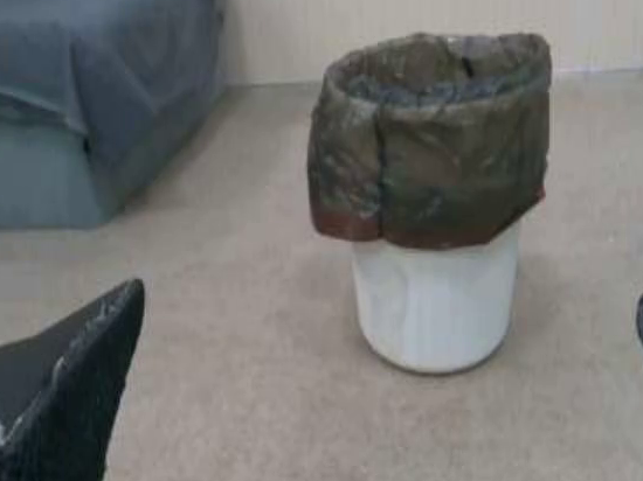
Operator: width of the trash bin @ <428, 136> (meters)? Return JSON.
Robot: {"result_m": 0.238}
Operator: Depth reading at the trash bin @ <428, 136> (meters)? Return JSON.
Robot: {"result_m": 0.547}
